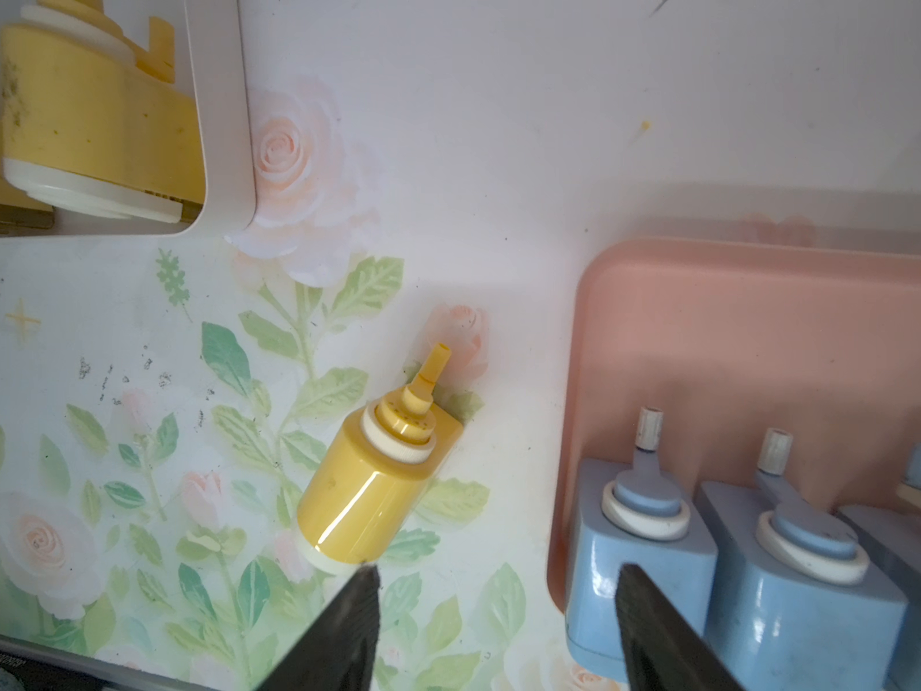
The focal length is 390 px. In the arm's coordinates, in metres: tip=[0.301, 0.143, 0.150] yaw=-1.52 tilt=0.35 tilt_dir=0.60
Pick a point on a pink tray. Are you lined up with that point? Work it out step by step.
Pink tray: pixel (874, 353)
Spot straight below the gripper: (543, 410)
Gap right in the image ≈ 0.164 m
Gap up in the image ≈ 0.039 m
Image right, in the arm's axes = (cos(yaw), sin(yaw)) = (cos(-1.52), sin(-1.52)) = (0.051, -0.999)
Image up, in the arm's axes = (-sin(yaw), cos(yaw)) = (0.999, 0.051)
Move = gap right · image right + gap up · image up = 0.164 · (0.051, -0.999) + 0.039 · (0.999, 0.051) = (0.047, -0.162) m
Goal = tip + move = (0.301, 0.143) + (0.047, -0.162) = (0.348, -0.019) m
Length of the move = √(0.047² + (-0.162)²) = 0.169 m
Lined up (within 0.02 m)? 0.169 ≥ 0.02, so no
